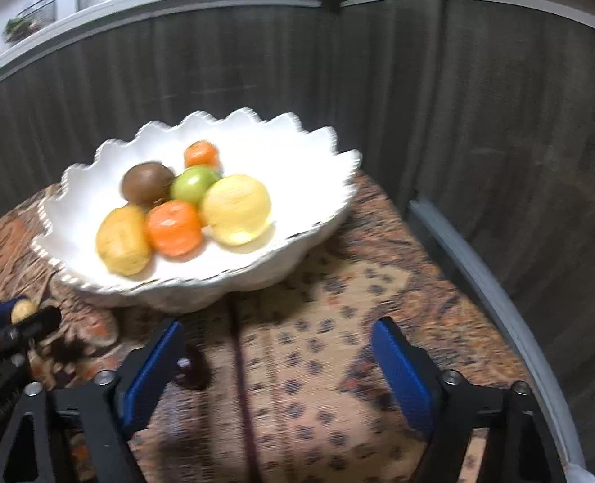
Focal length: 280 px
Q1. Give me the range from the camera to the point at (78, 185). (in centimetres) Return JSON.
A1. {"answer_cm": 21.5}

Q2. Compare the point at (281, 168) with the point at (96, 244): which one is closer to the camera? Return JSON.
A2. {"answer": "point at (96, 244)"}

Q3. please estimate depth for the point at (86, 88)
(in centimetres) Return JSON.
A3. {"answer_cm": 46.2}

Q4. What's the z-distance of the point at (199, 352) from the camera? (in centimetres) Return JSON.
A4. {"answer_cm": 14.4}

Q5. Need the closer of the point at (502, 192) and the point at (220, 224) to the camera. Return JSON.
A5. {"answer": "point at (220, 224)"}

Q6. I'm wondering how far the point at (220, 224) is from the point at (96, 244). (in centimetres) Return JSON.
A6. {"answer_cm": 10.4}

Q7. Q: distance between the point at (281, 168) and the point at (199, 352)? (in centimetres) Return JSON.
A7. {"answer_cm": 20.9}

